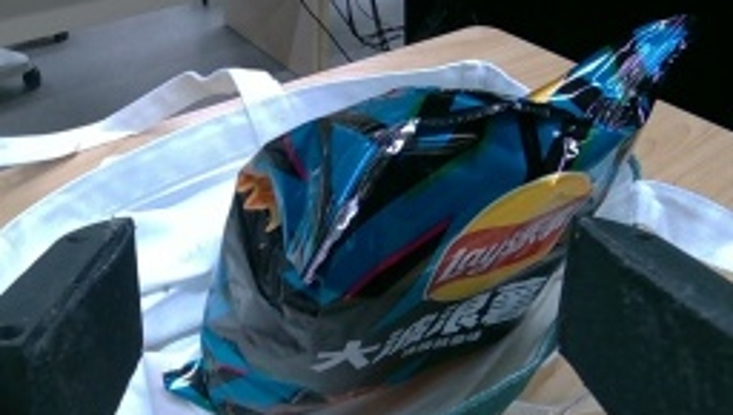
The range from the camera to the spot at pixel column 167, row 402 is 0.278 m.
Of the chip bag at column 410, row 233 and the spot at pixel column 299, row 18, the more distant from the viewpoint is the spot at pixel column 299, row 18.
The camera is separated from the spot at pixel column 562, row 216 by 0.199 m.
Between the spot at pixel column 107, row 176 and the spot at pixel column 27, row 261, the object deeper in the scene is the spot at pixel column 107, row 176.
